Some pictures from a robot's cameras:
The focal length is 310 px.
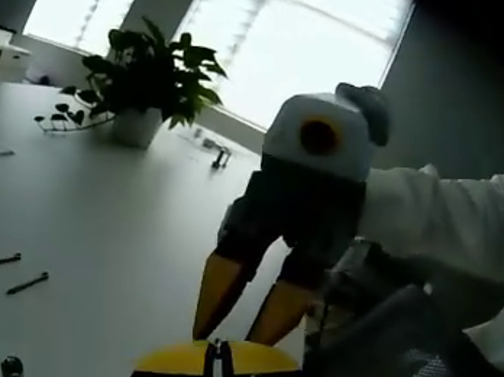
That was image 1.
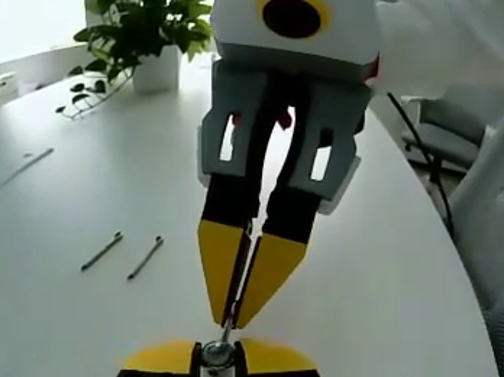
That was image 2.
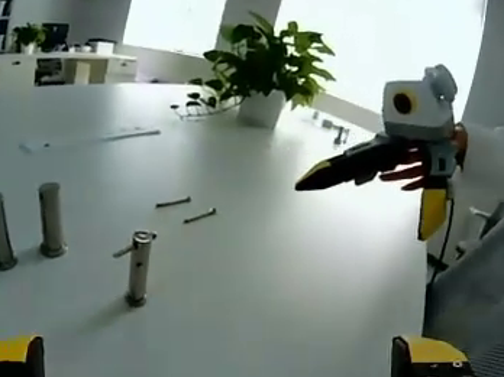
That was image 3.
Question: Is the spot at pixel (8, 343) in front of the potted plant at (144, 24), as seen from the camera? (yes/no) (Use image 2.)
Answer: Yes

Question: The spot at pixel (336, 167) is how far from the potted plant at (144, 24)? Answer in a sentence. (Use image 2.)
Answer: The distance from the potted plant at (144, 24) to the spot at pixel (336, 167) is 0.71 m.

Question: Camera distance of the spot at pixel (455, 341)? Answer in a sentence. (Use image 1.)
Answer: The spot at pixel (455, 341) lies at roughly 0.24 m from the camera.

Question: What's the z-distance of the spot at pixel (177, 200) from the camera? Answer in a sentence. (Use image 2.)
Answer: The spot at pixel (177, 200) lies at roughly 0.31 m from the camera.

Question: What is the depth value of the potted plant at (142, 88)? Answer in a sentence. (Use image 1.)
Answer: The camera sees the potted plant at (142, 88) at a depth of 0.73 m.

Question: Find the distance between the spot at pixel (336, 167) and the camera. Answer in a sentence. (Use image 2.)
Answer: Along the camera's viewing axis, the spot at pixel (336, 167) is 0.14 m out.

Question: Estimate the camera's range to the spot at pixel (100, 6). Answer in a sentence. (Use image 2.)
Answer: The estimated depth of the spot at pixel (100, 6) from the camera is 0.63 m.

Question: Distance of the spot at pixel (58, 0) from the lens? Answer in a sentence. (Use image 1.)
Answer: The camera sees the spot at pixel (58, 0) at a depth of 2.65 m.

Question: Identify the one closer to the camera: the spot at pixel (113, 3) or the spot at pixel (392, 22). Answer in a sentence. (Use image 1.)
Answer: Between the spot at pixel (113, 3) and the spot at pixel (392, 22), the one more in the foreground is the spot at pixel (392, 22).

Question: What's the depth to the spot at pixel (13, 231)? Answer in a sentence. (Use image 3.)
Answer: Along the camera's viewing axis, the spot at pixel (13, 231) is 0.23 m out.

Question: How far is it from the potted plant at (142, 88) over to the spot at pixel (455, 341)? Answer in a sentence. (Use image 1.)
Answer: A straight line from the potted plant at (142, 88) to the spot at pixel (455, 341) would be 0.81 m long.

